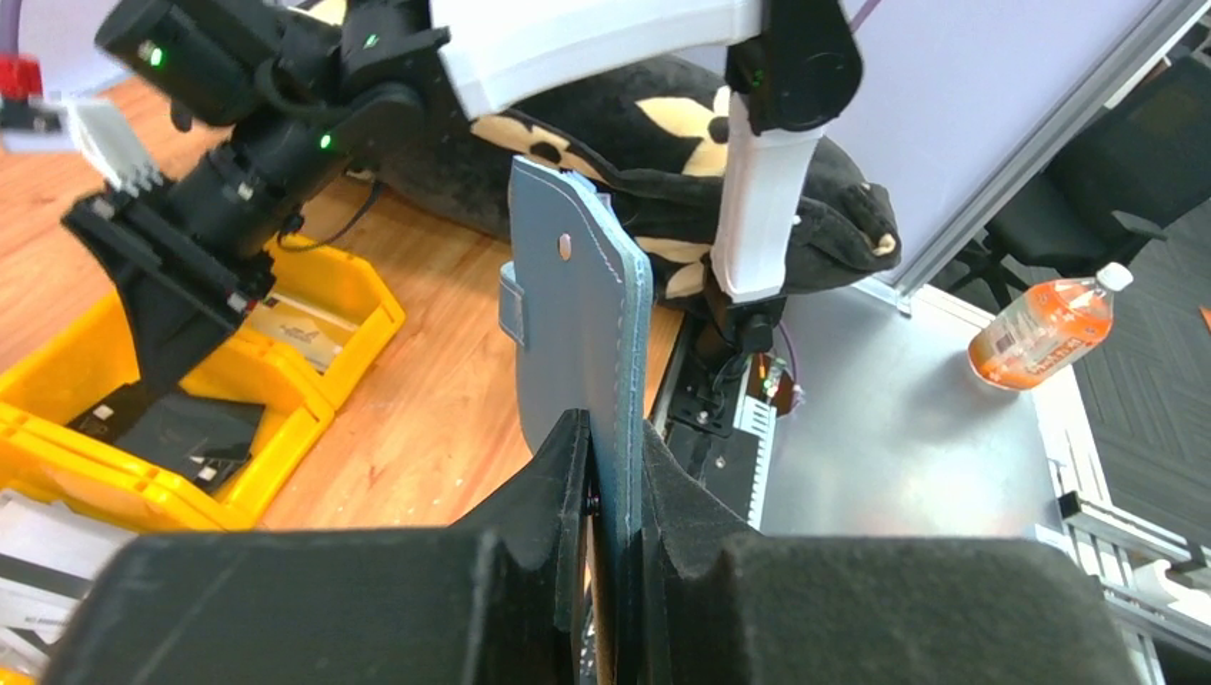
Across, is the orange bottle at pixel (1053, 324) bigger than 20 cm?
no
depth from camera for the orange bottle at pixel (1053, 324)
About 75 cm.
